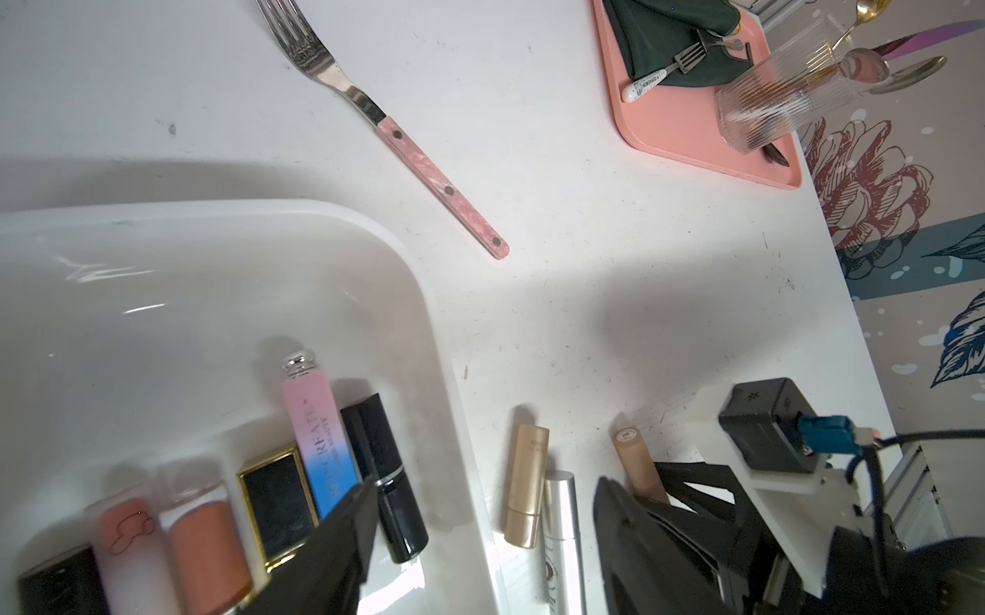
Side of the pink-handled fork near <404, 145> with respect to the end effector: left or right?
left
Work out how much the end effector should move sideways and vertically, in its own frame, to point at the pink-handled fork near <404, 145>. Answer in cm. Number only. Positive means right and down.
[-5.3, -7.1]
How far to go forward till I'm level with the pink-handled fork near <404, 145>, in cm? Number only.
18.0
